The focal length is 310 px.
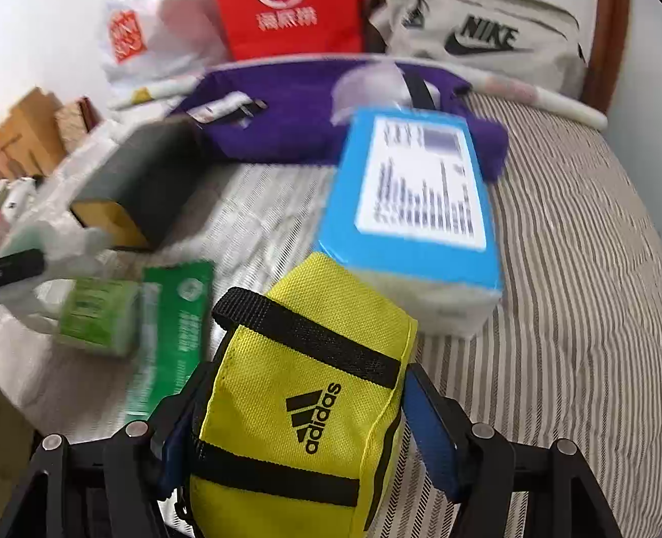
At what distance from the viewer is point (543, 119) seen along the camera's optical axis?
333 mm

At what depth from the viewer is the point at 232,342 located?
86mm

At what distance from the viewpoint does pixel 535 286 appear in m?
0.188

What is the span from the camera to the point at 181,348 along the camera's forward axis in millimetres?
177

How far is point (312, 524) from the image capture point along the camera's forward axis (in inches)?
2.67

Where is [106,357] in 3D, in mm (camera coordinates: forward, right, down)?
(176, -161, 62)

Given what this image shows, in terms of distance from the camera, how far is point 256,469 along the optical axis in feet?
0.233

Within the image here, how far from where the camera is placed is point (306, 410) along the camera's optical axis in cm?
8.5

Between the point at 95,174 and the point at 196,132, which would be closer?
the point at 95,174

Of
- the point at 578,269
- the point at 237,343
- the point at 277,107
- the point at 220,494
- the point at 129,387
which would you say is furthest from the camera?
the point at 277,107

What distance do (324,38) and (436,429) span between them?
532mm

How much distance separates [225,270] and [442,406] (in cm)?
17.2

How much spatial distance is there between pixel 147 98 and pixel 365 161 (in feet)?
1.644

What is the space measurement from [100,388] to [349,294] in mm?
190

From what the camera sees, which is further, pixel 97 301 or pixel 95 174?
pixel 95 174

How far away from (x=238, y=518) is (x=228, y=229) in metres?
0.207

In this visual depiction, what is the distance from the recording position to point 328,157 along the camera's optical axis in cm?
26.4

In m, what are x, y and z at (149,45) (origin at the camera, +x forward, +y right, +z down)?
(0.360, -0.294, -0.384)

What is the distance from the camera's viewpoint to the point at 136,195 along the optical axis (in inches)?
7.63

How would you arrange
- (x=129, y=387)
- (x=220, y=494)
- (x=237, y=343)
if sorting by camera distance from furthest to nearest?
(x=129, y=387)
(x=237, y=343)
(x=220, y=494)

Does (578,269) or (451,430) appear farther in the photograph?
(578,269)

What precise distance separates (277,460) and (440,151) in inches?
7.26

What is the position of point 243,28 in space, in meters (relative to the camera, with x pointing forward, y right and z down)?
(0.400, -0.139, -0.412)
